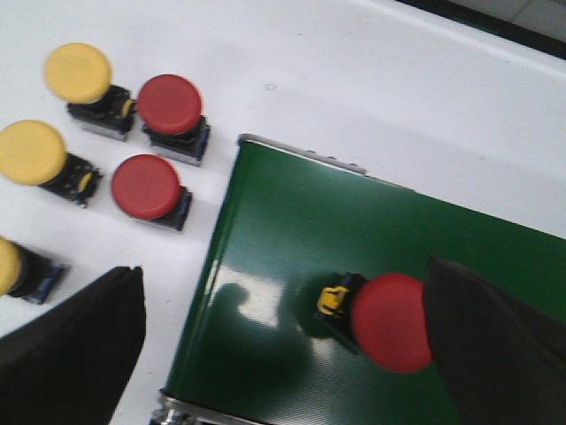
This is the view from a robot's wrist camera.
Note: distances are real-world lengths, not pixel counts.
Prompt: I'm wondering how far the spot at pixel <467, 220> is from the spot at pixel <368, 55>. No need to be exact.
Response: That's roughly 17 cm.

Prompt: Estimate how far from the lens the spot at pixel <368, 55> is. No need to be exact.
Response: Roughly 37 cm from the viewpoint.

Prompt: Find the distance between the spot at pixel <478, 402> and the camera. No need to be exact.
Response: Approximately 8 cm.

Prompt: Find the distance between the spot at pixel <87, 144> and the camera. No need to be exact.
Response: 32 cm or so.

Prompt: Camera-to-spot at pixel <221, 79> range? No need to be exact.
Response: It's about 34 cm away.

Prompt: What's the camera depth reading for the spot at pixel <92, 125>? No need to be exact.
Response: Maybe 30 cm.

